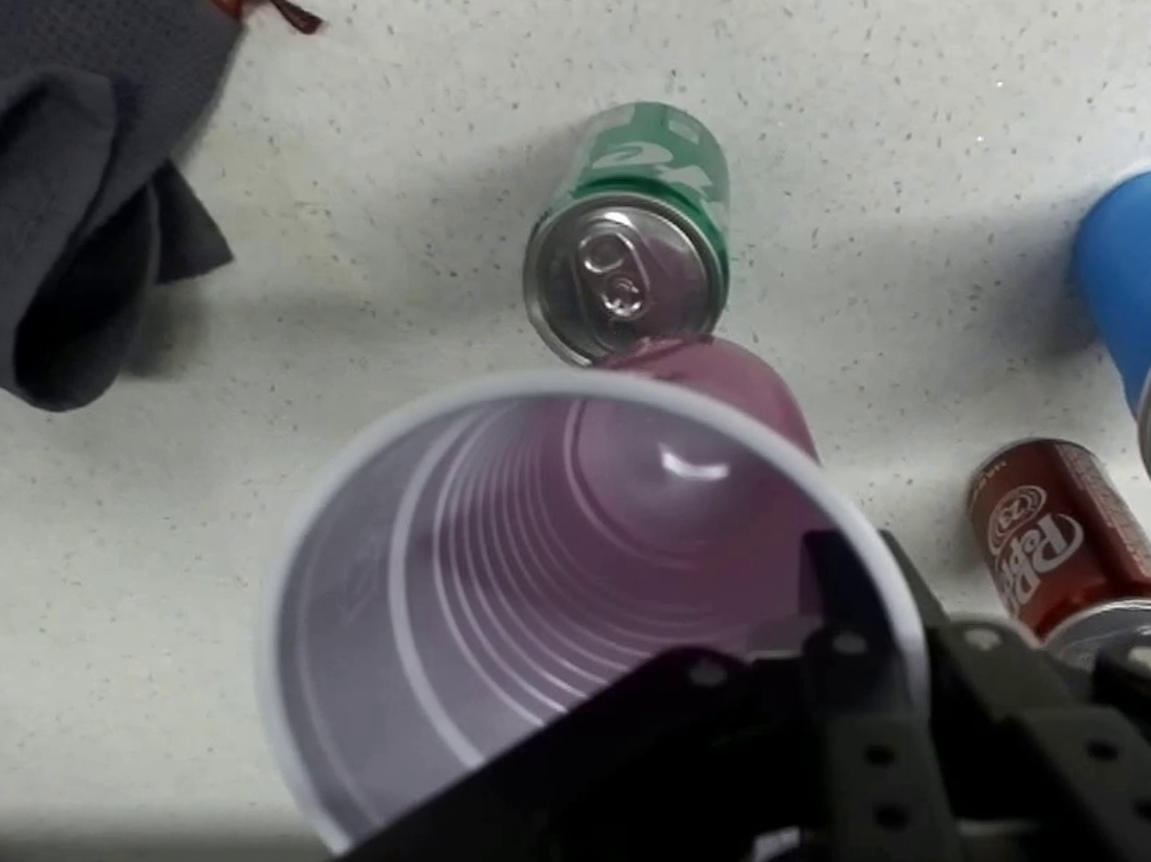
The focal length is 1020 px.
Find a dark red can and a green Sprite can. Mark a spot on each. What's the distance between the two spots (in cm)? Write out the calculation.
Dark red can: at (1090, 593), depth ~ 34.1 cm
Green Sprite can: at (626, 255), depth ~ 26.9 cm
Gap in the image plane ~ 17.9 cm
Depth gap = 34.1 - 26.9 = 7.2 cm
Distance = sqrt(gap in the image plane**2 + depth gap**2) = sqrt(17.9**2 + 7.2**2) = 19.3 cm
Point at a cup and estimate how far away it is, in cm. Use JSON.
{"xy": [545, 531], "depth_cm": 21.6}
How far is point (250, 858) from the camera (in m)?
0.594
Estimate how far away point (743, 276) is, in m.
0.386
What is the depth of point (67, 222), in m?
0.332
